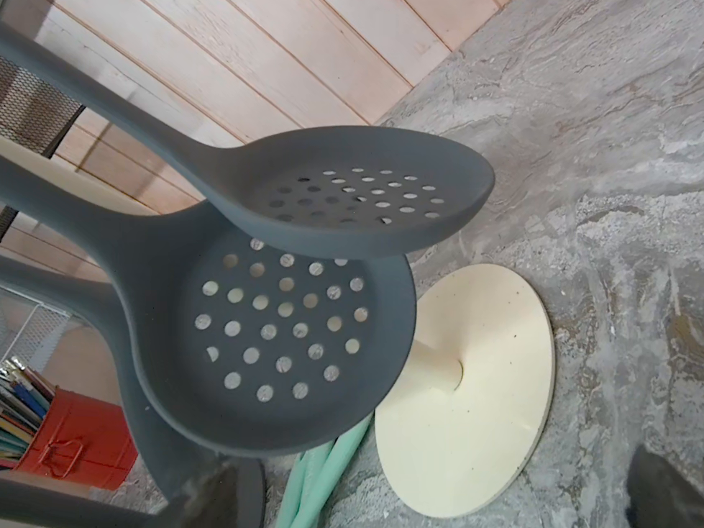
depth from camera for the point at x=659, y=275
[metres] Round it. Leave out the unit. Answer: 0.22
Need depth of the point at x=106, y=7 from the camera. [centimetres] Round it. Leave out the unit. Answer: 57
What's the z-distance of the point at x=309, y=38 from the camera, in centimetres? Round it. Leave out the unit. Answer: 55
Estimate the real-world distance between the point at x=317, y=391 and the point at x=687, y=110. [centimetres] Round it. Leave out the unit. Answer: 24
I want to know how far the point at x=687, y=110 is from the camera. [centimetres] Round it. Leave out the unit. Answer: 24
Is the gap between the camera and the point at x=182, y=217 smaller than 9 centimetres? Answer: No.
